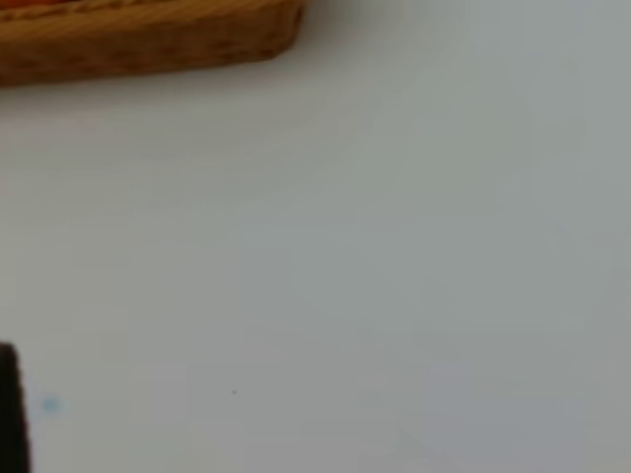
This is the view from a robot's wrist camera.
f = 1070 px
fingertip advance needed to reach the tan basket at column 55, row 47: 15.1 in
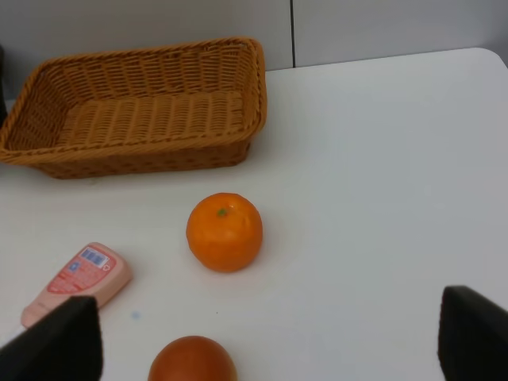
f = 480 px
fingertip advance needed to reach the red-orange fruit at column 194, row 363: 6.3 in
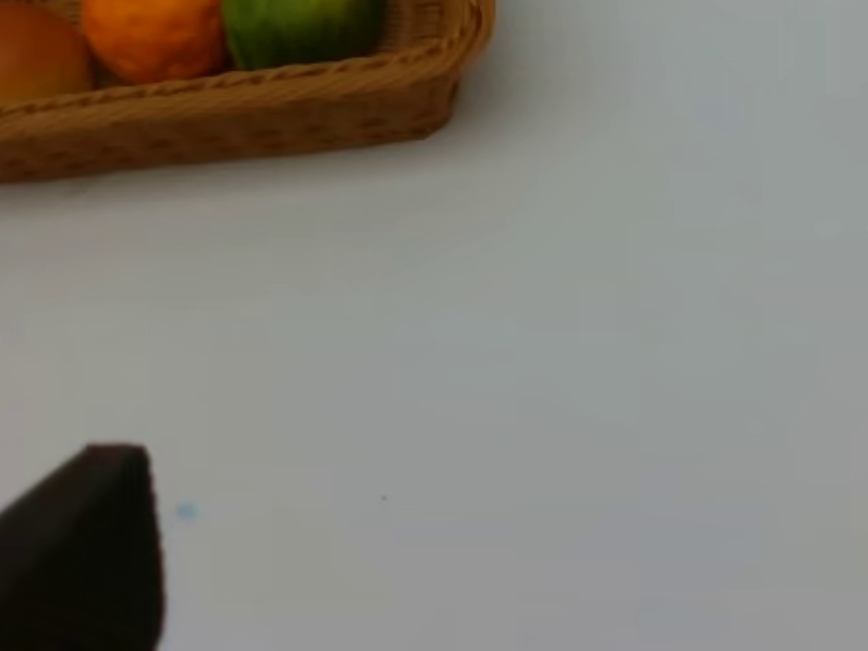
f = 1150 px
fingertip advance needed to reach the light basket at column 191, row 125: 15.1 in
